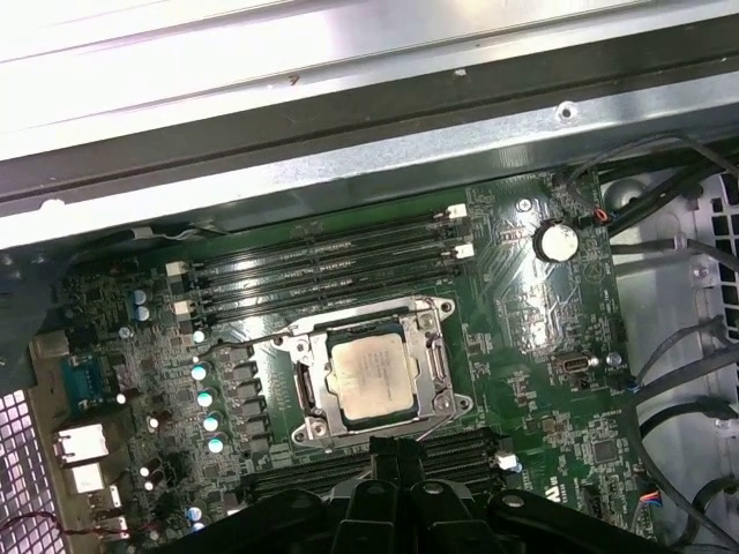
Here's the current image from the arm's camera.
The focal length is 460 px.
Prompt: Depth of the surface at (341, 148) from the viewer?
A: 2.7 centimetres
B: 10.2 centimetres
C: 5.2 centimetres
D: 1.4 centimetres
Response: B: 10.2 centimetres

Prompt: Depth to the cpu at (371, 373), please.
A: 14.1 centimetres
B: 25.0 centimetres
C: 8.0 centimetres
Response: B: 25.0 centimetres

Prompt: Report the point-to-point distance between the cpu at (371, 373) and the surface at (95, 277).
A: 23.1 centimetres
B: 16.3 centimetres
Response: B: 16.3 centimetres

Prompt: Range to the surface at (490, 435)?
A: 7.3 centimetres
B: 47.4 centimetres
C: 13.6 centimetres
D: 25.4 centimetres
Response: D: 25.4 centimetres

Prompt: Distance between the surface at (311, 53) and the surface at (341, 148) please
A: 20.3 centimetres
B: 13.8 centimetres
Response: A: 20.3 centimetres

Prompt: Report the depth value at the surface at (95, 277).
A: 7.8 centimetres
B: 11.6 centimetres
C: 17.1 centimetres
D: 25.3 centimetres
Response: D: 25.3 centimetres

